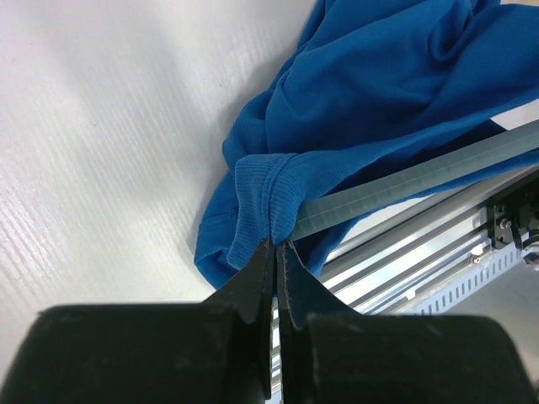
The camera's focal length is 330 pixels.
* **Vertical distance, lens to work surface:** 23.3 centimetres
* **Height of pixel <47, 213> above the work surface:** 0.0 centimetres
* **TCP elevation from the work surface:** 10.8 centimetres
